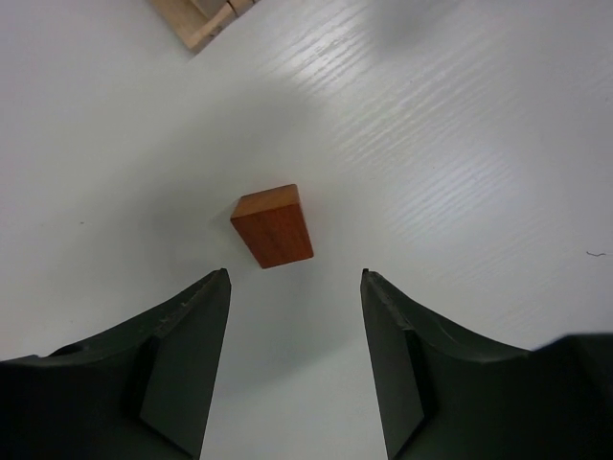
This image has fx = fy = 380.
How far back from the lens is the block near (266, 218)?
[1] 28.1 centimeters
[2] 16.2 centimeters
[2]
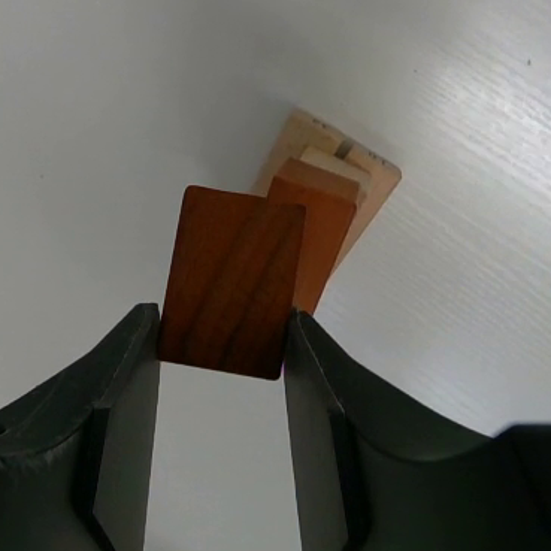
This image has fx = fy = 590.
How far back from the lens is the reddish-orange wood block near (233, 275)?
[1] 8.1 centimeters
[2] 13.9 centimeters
[2]
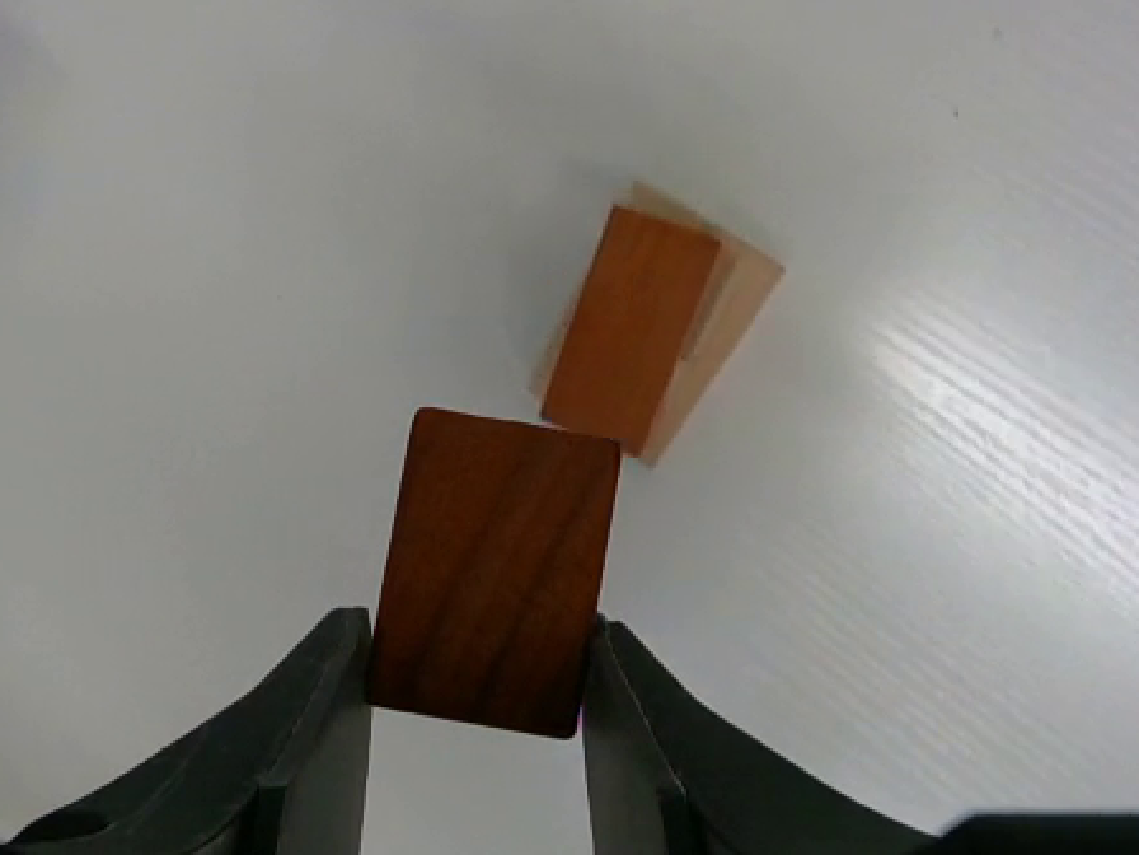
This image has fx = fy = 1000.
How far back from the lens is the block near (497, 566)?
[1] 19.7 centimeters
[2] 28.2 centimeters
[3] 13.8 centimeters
[3]
